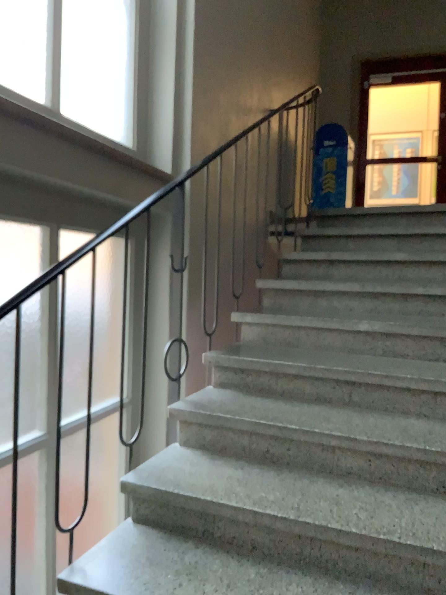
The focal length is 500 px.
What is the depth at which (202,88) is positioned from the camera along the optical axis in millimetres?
2826

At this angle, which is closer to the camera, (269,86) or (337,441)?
(337,441)

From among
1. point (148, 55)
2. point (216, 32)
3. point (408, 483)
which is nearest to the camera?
point (408, 483)

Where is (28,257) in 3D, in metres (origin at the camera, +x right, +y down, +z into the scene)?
(-0.74, -0.13, 1.91)

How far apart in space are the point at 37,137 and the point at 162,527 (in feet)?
4.41

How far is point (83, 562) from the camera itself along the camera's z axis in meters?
1.48

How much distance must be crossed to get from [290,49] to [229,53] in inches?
71.3

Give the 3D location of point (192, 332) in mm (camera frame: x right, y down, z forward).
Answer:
(-167, 237, 2863)

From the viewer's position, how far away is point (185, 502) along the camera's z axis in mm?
1581

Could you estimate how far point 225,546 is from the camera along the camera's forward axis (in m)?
1.55

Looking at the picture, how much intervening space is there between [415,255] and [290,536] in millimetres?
1903

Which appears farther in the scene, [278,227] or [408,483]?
[278,227]

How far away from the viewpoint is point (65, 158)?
5.86ft

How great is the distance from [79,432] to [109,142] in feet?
4.02

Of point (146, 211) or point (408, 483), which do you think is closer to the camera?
point (408, 483)

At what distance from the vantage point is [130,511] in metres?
1.71

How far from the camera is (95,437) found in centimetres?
217

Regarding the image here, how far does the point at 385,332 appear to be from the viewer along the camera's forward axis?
2268 millimetres

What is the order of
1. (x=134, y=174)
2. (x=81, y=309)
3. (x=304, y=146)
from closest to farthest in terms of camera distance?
(x=81, y=309), (x=134, y=174), (x=304, y=146)

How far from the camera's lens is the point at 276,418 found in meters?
1.85

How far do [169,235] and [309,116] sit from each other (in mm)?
2063

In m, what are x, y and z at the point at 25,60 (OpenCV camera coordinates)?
(-0.72, -0.84, 1.83)

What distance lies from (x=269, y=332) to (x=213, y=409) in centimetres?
66
